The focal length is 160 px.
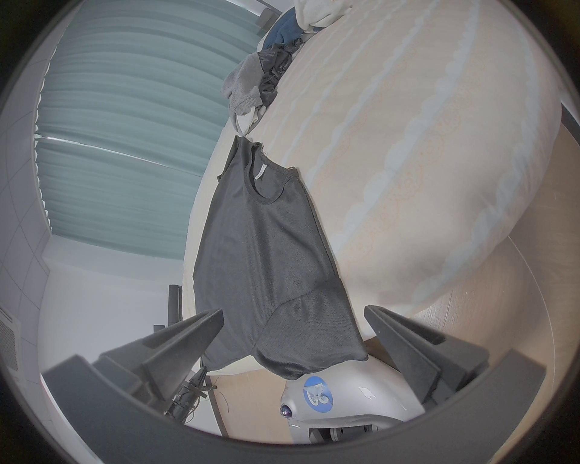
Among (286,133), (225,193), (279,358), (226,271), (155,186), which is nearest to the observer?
(279,358)

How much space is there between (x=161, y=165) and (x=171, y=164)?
0.364 ft

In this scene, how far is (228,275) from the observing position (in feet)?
0.962

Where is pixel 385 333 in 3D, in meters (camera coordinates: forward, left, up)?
(0.063, -0.048, -0.051)

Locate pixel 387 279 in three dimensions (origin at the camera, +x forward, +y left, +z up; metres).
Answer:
(0.095, -0.068, -0.032)

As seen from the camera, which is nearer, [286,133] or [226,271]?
[286,133]

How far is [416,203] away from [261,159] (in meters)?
0.261

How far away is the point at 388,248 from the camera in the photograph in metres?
0.097

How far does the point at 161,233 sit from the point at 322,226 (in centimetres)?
260.5

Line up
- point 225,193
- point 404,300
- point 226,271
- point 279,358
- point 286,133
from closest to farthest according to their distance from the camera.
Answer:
point 404,300 < point 279,358 < point 286,133 < point 226,271 < point 225,193

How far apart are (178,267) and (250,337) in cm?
287.5

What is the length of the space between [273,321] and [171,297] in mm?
2514

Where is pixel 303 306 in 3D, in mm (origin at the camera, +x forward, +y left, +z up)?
(139, -13, -70)

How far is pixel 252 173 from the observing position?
281 mm

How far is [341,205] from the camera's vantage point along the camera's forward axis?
131mm

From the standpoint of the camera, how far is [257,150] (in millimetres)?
305

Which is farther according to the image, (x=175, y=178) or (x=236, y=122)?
(x=175, y=178)

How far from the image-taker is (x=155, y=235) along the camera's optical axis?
1886 millimetres

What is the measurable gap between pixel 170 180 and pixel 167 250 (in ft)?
4.329

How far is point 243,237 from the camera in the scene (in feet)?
0.872

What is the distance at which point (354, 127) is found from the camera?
13.0 cm

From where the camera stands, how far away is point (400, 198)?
3.66 inches

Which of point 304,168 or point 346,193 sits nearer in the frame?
point 346,193
